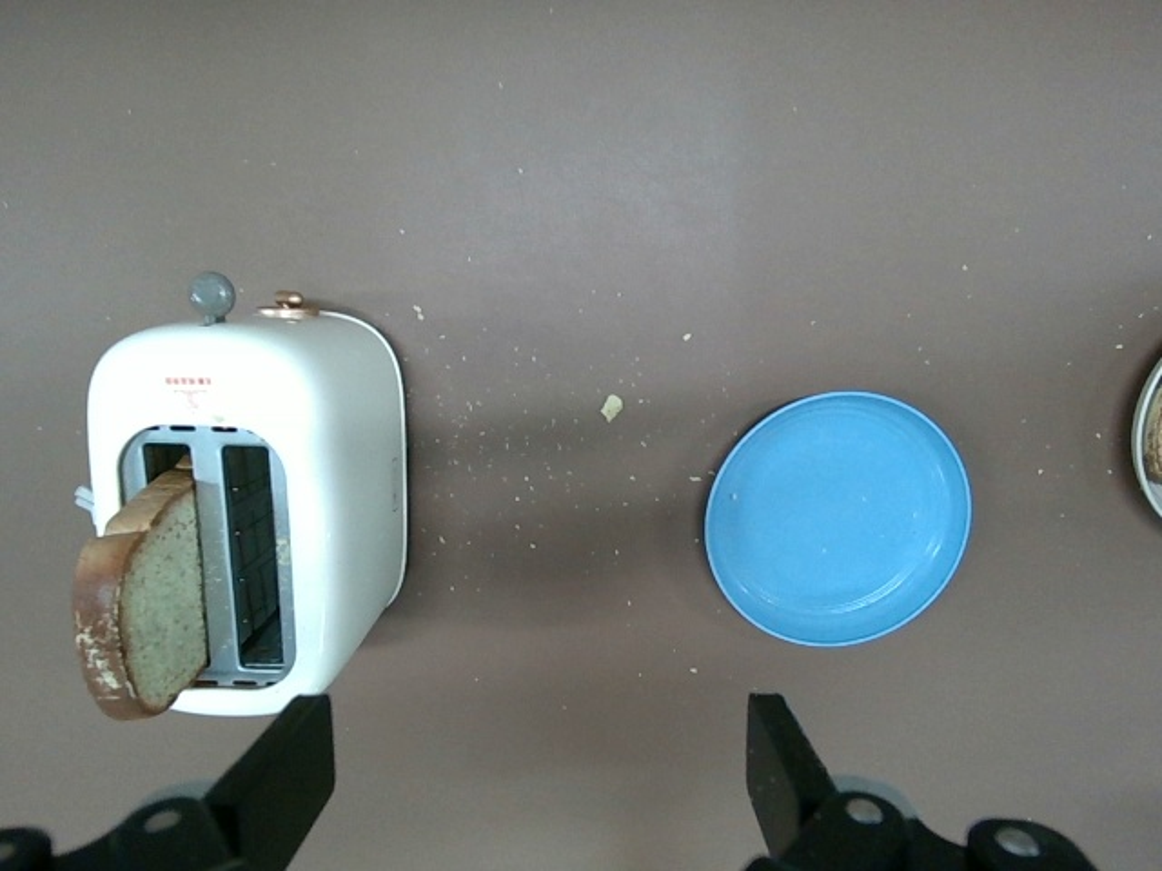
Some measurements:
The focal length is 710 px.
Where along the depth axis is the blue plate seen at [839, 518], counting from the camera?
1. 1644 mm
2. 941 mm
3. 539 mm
3. 539 mm
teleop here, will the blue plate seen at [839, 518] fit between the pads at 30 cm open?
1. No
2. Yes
2. Yes
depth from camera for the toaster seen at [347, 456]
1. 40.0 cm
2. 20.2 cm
1. 40.0 cm
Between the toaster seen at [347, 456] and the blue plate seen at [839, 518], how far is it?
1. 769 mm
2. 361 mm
2. 361 mm
